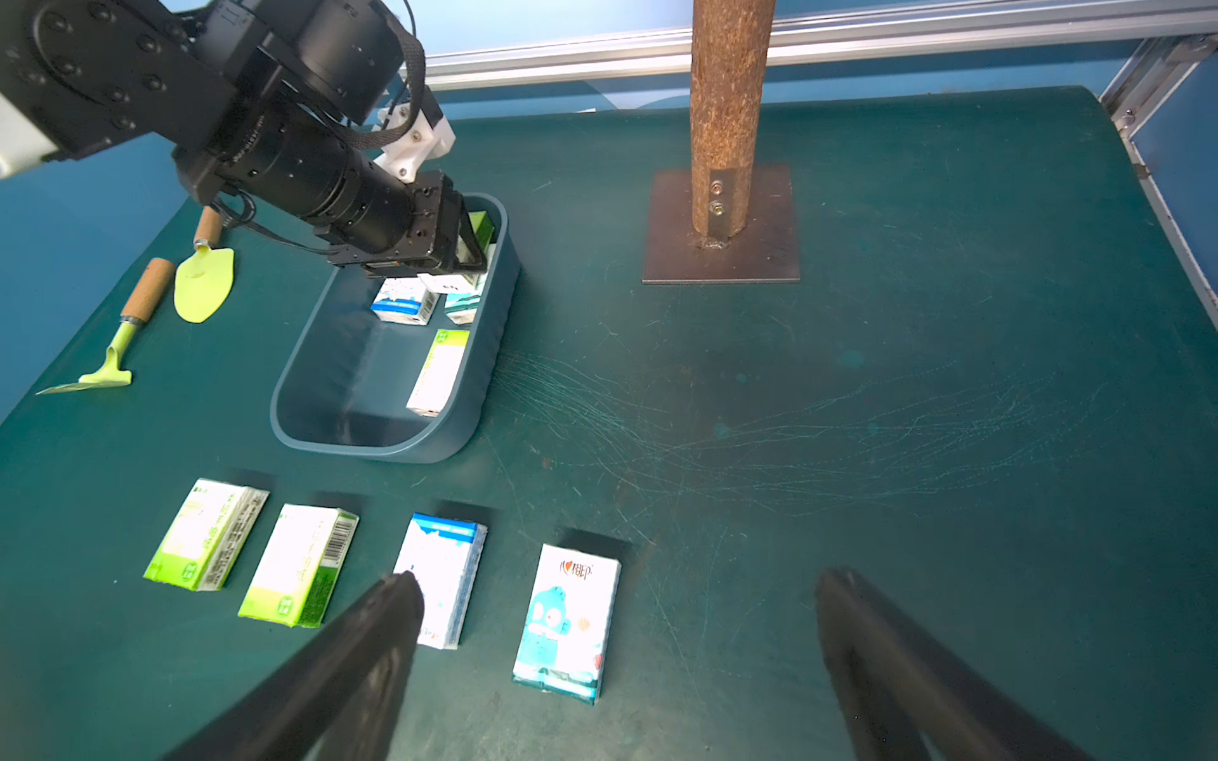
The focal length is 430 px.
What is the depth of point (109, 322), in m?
0.538
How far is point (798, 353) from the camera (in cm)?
35.9
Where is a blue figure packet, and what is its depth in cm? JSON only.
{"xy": [568, 623], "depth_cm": 27.4}
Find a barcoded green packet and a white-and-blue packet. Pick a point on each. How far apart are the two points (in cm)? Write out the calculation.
Barcoded green packet: pixel (299, 568), depth ≈ 31.9 cm
White-and-blue packet: pixel (442, 581), depth ≈ 29.9 cm
Difference across the image ≈ 11.5 cm
Depth difference = 31.9 - 29.9 = 2.0 cm
Straight-line distance = √(difference across the image² + depth difference²) = √(11.5² + 2.0²) = 11.7 cm
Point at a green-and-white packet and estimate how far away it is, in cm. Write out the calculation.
Pixel: (438, 373)
Edges: (422, 414), (458, 329)
Size in the image = √((458 - 422)² + (414 - 329)²) = 92 px
Physical size ≈ 7.8 cm
Distance from the camera = focal length · physical size / size in the image = 430 · 7.8 / 92 = 36.5 cm
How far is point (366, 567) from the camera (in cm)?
33.9
